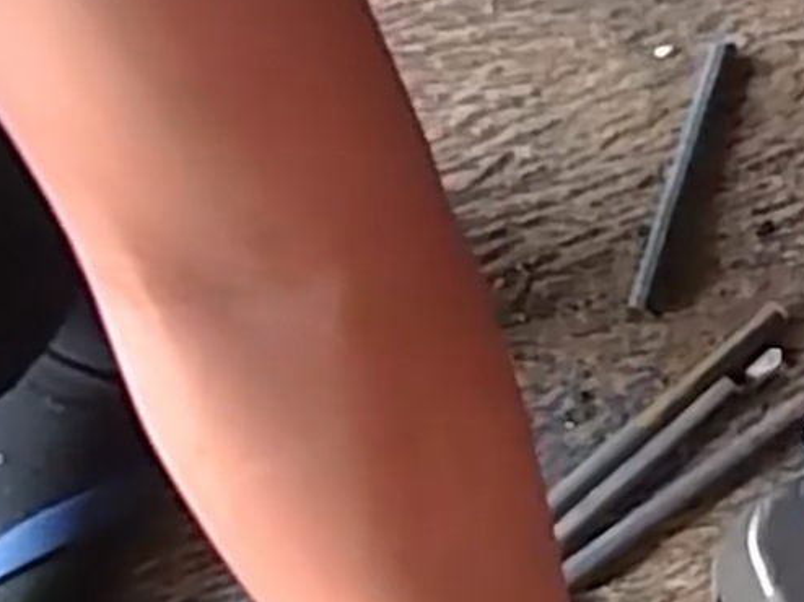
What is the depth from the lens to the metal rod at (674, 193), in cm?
61.4
